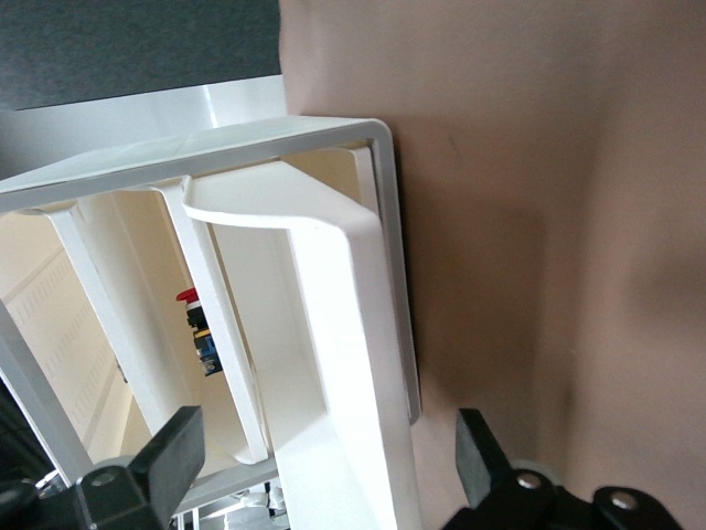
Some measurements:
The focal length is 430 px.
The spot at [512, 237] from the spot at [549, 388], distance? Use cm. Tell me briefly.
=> As the crow flies, the spot at [512, 237] to the spot at [549, 388] is 7.4cm.
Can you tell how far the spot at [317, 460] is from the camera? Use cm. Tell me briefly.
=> The spot at [317, 460] appears at a camera distance of 36.9cm.
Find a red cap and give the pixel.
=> [199, 331]
